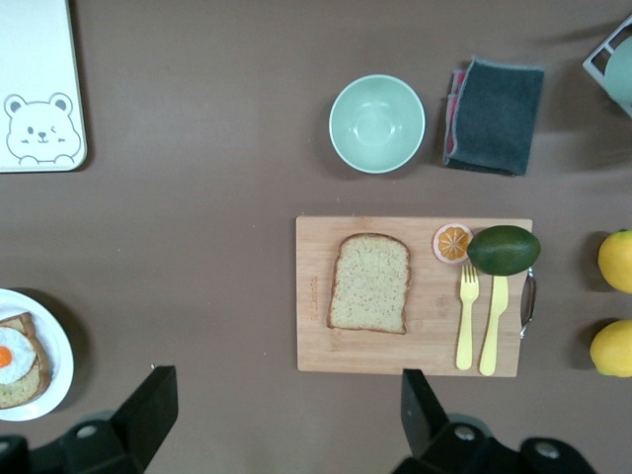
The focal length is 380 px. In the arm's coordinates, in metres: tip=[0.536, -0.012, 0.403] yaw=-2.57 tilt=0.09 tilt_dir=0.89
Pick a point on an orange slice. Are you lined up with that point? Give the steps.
Orange slice: pixel (450, 241)
Spot straight below the gripper: (330, 241)
Offset right in the picture ≈ 0.168 m
Offset up in the picture ≈ 0.000 m
Picture right, in the arm's axes = (cos(yaw), sin(yaw)) = (cos(-2.57), sin(-2.57)) = (-0.841, -0.541)
Picture up, in the arm's axes = (-sin(yaw), cos(yaw)) = (0.541, -0.841)
Move = offset right × picture right + offset up × picture up = 0.168 × (-0.841, -0.541) + 0.000 × (0.541, -0.841) = (-0.141, -0.091) m
Target = tip + move = (0.536, -0.012) + (-0.141, -0.091) = (0.395, -0.103) m
Distance to move = √((-0.141)² + (-0.091)²) = 0.168 m
Lined up (within 0.02 m)? 0.168 ≥ 0.02, so no
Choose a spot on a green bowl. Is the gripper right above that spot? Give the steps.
Green bowl: pixel (376, 118)
Spot straight below the gripper: (330, 241)
Offset right in the picture ≈ 0.065 m
Offset up in the picture ≈ 0.170 m
Picture right, in the arm's axes = (cos(yaw), sin(yaw)) = (cos(-2.57), sin(-2.57)) = (-0.841, -0.541)
Picture up, in the arm's axes = (-sin(yaw), cos(yaw)) = (0.541, -0.841)
Move = offset right × picture right + offset up × picture up = 0.065 × (-0.841, -0.541) + 0.170 × (0.541, -0.841) = (0.037, -0.178) m
Target = tip + move = (0.536, -0.012) + (0.037, -0.178) = (0.573, -0.190) m
Distance to move = √(0.037² + (-0.178)²) = 0.182 m
Lined up (within 0.02 m)? 0.182 ≥ 0.02, so no
